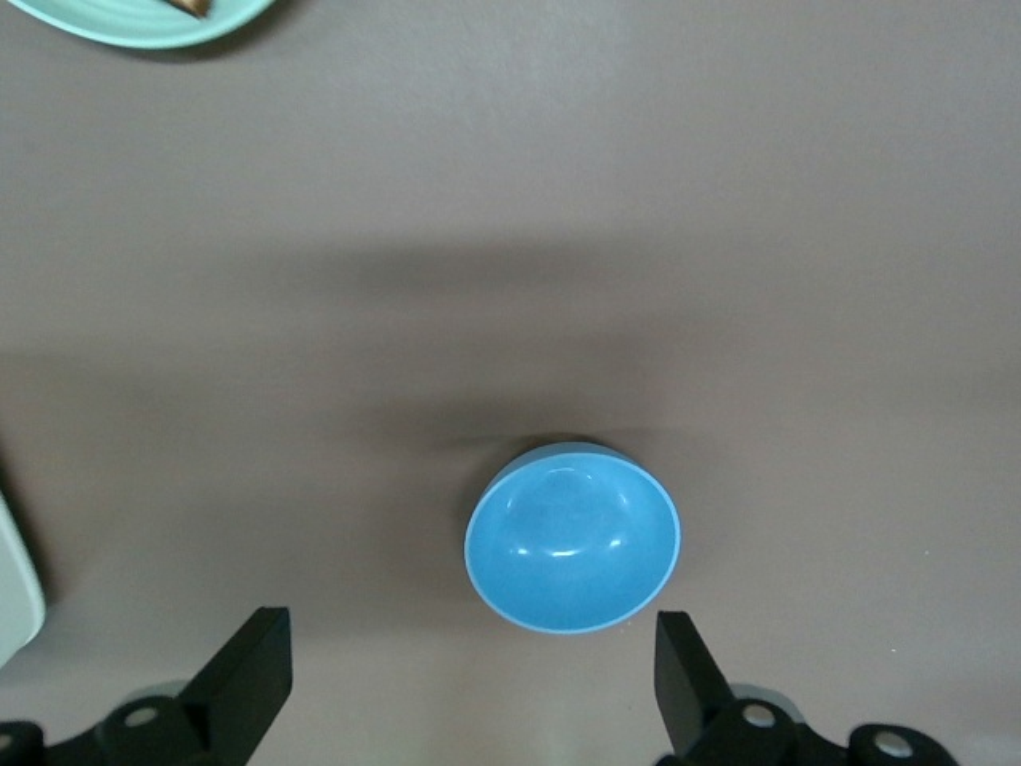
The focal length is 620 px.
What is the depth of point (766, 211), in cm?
36.7
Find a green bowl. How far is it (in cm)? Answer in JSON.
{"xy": [150, 24], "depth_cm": 29.9}
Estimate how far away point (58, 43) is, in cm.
31.3
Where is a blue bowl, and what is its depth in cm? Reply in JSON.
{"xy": [571, 541], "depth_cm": 42.9}
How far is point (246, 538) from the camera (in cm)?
42.9
